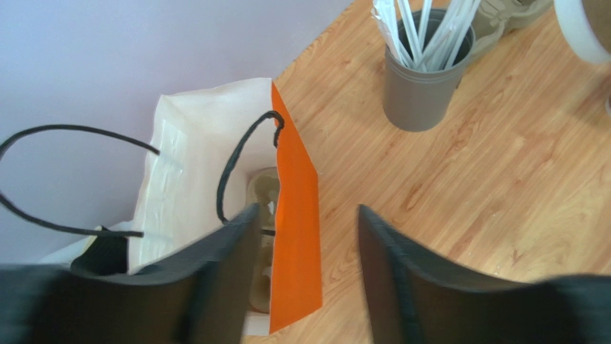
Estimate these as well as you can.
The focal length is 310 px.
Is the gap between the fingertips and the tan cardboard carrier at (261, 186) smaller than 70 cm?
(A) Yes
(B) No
A
